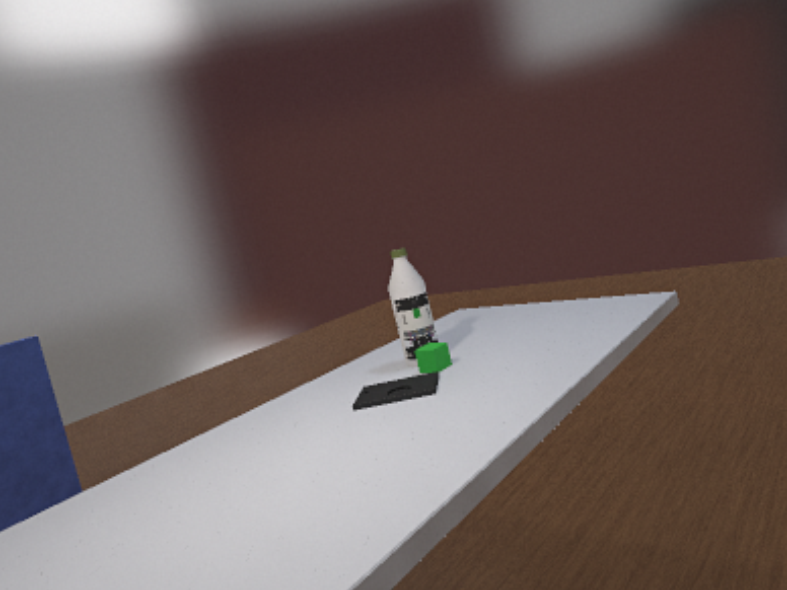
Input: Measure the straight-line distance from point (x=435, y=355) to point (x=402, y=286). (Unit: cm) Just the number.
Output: 14
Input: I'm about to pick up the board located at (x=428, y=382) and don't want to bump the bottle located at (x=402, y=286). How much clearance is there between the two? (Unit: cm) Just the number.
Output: 8
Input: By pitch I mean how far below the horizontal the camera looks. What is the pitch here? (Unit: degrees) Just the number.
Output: 8
